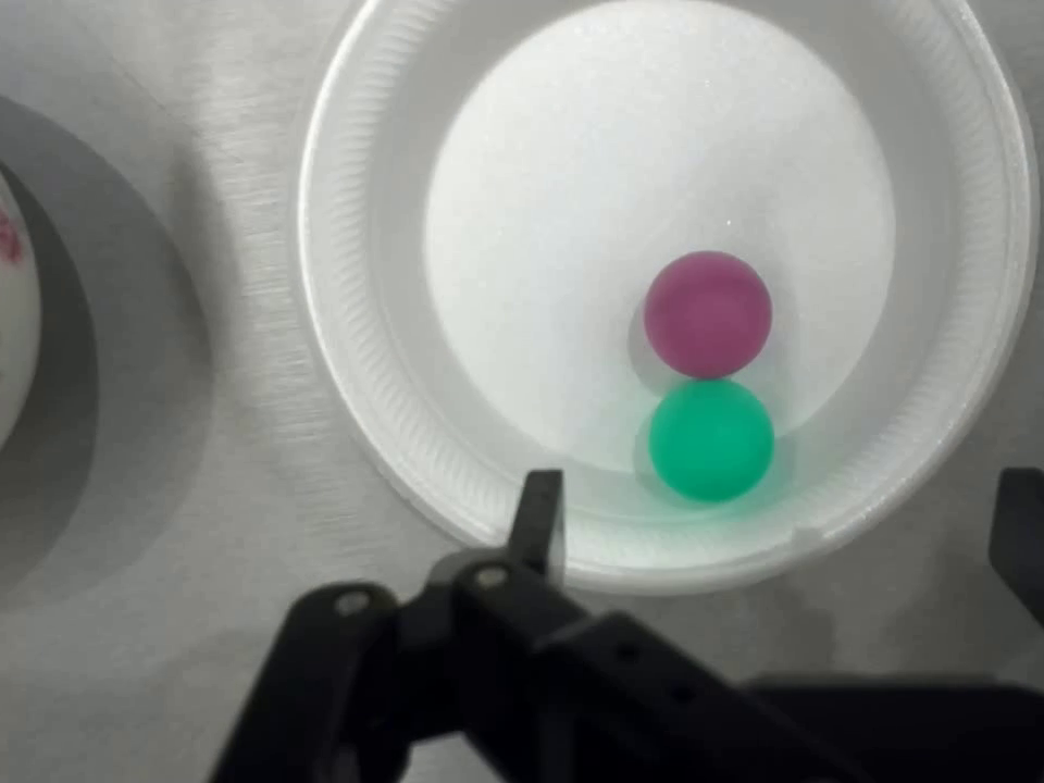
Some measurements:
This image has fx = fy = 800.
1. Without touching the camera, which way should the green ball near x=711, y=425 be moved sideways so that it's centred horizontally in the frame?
Left.
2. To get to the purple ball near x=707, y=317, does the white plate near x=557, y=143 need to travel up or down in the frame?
Down.
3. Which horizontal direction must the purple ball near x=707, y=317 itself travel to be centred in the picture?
Left.
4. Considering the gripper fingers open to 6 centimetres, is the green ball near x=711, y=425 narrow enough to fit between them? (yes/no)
Yes.
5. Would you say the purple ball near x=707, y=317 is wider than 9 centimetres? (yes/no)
No.
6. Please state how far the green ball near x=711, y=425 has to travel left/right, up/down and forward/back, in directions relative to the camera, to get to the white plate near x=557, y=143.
Left by 4.8 centimetres; up by 9.0 centimetres; forward by 1.3 centimetres.
